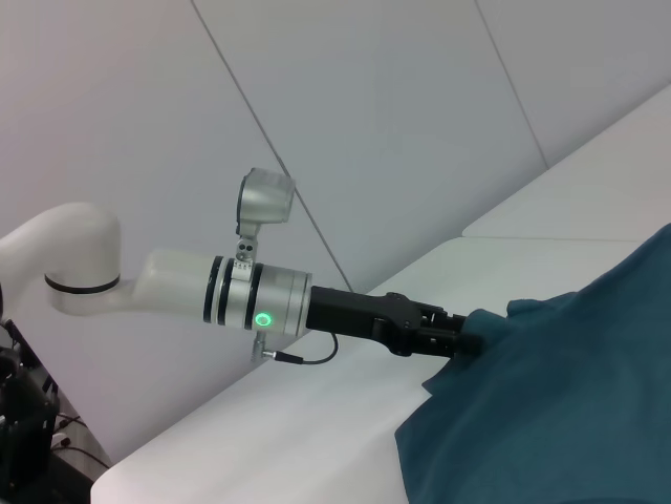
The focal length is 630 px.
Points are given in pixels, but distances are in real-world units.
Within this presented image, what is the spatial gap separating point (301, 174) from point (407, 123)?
0.600 ft

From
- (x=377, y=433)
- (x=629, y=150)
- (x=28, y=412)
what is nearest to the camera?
(x=377, y=433)

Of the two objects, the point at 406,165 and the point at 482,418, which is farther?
the point at 406,165

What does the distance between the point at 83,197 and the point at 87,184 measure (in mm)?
18

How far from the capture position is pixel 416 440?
0.500 metres

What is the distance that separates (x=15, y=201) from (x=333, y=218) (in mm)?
410

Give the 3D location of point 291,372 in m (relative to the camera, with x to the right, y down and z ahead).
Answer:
(-0.062, 0.148, 0.798)

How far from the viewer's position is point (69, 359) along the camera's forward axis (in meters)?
0.819

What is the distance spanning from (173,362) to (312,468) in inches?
14.39

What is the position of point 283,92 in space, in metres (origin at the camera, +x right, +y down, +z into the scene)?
(-0.079, -0.220, 0.869)

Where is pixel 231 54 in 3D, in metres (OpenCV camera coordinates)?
(-0.144, -0.261, 0.833)

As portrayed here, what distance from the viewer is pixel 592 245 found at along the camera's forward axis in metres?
0.683

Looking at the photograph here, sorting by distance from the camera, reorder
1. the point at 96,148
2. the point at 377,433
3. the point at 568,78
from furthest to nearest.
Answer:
the point at 568,78
the point at 96,148
the point at 377,433

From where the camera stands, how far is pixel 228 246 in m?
0.870

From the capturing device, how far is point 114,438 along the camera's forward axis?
2.788 feet

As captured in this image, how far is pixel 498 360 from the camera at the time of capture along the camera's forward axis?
543 mm

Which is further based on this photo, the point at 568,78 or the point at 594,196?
the point at 568,78

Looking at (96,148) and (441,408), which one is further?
(96,148)

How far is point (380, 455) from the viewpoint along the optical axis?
531 millimetres

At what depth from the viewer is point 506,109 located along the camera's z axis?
3.319 feet

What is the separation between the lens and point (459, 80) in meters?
0.972

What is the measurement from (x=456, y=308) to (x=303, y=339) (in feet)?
0.854

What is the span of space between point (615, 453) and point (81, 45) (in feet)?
2.324
